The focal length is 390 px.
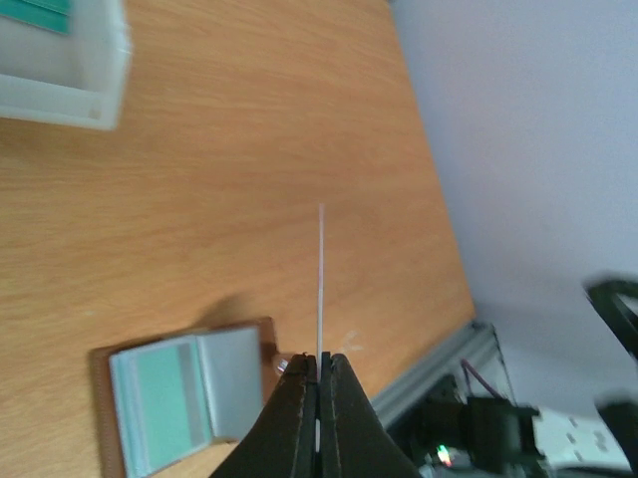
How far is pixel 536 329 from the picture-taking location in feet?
2.404

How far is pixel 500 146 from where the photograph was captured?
0.714 m

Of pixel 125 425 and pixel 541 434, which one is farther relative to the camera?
pixel 541 434

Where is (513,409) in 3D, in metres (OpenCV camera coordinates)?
(0.234, 0.206, 0.457)

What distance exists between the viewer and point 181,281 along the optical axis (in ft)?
1.177

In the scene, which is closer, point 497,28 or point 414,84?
point 497,28

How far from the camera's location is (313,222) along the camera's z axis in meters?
0.494

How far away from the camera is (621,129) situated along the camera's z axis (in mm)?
595

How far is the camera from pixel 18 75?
0.300 m

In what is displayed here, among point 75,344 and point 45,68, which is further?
point 45,68

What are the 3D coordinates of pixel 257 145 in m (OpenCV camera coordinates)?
(-0.068, -0.106, 0.457)

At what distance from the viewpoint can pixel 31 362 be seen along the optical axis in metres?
0.270

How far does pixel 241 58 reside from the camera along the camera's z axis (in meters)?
0.469

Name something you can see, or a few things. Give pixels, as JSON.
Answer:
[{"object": "white card", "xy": [320, 289]}]

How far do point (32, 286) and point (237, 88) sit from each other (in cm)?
29.6

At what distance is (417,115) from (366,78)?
0.155 metres

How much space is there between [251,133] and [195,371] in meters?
0.266

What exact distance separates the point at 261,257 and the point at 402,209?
1.004 ft
